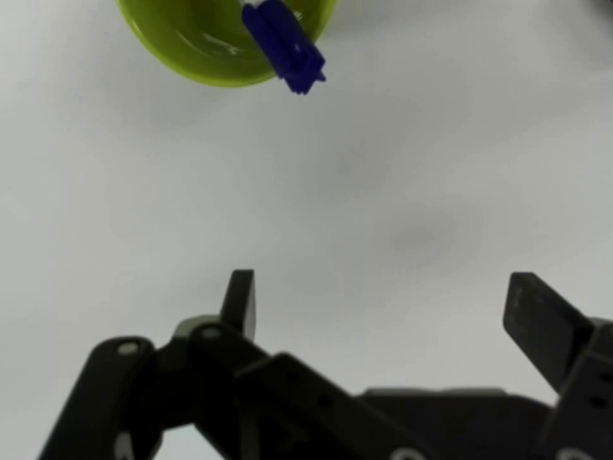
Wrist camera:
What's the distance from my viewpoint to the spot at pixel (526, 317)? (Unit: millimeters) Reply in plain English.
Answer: Looking through the camera, the spot at pixel (526, 317) is about 148 mm away.
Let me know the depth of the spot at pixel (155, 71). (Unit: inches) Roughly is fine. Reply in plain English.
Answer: The distance between the lens and the spot at pixel (155, 71) is 11 in.
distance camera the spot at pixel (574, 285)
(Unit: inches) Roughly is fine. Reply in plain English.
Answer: The estimated depth of the spot at pixel (574, 285) from the camera is 14 in.
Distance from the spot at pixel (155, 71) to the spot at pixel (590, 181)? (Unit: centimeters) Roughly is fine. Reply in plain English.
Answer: The estimated distance from the spot at pixel (155, 71) to the spot at pixel (590, 181) is 28 cm.
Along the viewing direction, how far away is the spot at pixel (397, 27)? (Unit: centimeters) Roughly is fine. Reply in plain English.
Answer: From where the picture was taken, the spot at pixel (397, 27) is about 26 cm away.
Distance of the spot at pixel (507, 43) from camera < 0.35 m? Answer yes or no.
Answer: yes
